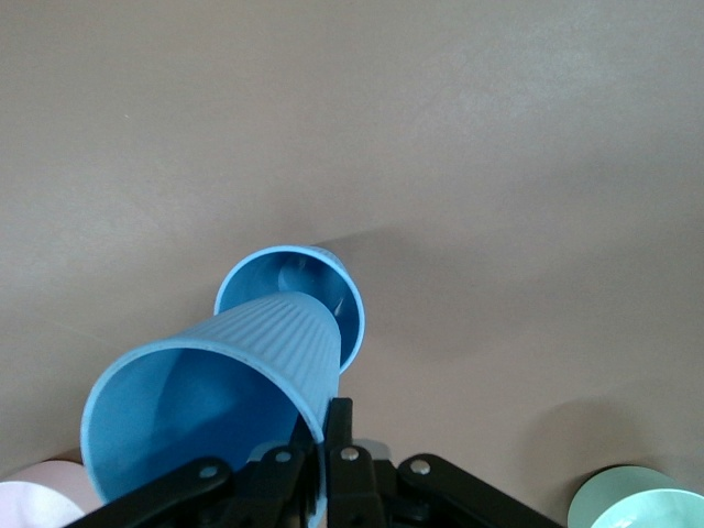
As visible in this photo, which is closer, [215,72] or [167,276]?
[215,72]

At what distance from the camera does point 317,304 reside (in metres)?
0.218

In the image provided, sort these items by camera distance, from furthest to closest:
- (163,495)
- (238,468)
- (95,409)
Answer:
1. (238,468)
2. (95,409)
3. (163,495)

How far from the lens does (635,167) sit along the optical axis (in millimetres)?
325

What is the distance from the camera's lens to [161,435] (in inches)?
6.55

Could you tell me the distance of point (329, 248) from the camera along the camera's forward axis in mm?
344

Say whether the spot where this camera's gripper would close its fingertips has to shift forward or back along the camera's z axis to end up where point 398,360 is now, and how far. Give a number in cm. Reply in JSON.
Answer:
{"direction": "forward", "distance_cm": 19.5}

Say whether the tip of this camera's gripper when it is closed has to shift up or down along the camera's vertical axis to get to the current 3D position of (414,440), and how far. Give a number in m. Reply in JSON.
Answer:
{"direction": "down", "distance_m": 0.093}

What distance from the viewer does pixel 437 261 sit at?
34.3 centimetres

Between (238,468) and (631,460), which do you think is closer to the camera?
(238,468)

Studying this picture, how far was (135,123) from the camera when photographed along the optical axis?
0.333m

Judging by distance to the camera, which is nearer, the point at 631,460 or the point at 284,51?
the point at 284,51

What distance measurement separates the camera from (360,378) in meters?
0.363

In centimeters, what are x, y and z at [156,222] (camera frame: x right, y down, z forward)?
(-16.2, -3.5, 34.6)

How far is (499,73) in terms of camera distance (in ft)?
1.041

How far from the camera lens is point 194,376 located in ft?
0.623

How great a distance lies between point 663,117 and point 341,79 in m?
0.245

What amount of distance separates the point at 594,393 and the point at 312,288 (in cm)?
25.3

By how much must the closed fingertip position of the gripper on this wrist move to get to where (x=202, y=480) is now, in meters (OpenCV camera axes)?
(-0.027, -0.006, -0.058)

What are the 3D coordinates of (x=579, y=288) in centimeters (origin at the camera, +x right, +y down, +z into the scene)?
(18.2, 1.9, 34.3)

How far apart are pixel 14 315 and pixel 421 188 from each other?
36.4 centimetres

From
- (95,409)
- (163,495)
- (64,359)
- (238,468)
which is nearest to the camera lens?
(163,495)

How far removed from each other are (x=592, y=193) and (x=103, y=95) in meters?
0.389

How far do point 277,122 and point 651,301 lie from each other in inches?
13.07

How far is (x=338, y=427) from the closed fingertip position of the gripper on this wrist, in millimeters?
30

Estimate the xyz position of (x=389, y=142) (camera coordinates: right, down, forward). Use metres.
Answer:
(0.027, -0.095, 0.329)

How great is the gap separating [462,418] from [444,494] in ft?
0.946
